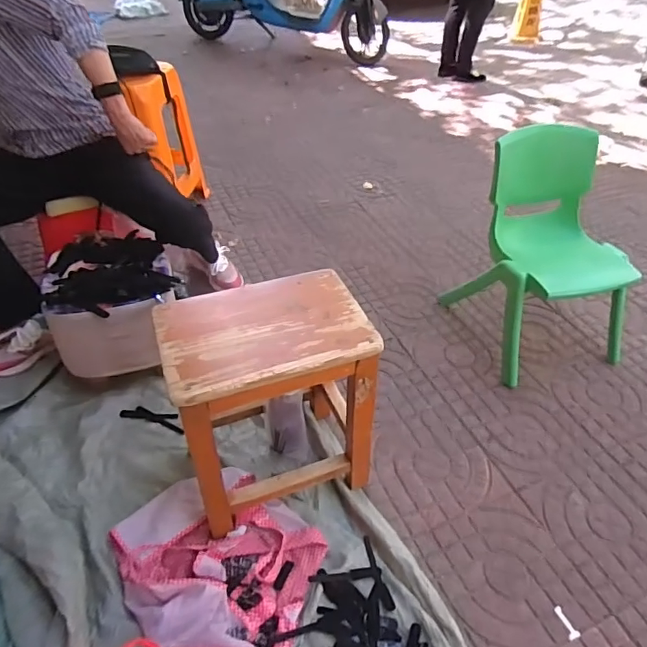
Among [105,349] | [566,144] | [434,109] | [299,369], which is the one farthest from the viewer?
[434,109]

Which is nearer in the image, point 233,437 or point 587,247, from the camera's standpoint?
point 233,437

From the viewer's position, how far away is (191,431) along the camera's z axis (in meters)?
0.712

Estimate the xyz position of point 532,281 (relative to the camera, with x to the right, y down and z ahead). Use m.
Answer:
(0.450, -0.091, 1.067)

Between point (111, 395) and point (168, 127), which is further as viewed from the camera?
point (168, 127)

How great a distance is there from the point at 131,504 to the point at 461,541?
61.1 cm

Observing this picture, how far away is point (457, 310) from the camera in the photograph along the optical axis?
1356mm

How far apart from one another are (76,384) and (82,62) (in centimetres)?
68.2

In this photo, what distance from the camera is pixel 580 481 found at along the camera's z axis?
990mm

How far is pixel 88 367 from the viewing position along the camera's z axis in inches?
40.04

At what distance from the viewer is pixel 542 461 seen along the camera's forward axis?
1.022 metres

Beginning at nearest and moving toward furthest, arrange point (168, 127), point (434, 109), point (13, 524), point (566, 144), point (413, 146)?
point (13, 524)
point (566, 144)
point (168, 127)
point (413, 146)
point (434, 109)

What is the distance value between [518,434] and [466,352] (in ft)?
0.791

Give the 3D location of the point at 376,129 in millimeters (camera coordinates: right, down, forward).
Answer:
(243, -881, 2249)

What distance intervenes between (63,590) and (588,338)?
1251 mm

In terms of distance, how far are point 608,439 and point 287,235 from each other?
1.057 meters

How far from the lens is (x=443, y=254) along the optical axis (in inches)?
60.68

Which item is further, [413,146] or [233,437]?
[413,146]

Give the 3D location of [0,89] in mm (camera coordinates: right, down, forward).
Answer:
(-712, -516, 1094)

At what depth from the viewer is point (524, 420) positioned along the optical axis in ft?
3.568

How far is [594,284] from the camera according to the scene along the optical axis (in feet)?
3.468

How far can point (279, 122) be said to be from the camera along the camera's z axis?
230.4 cm

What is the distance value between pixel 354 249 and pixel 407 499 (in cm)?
82.3
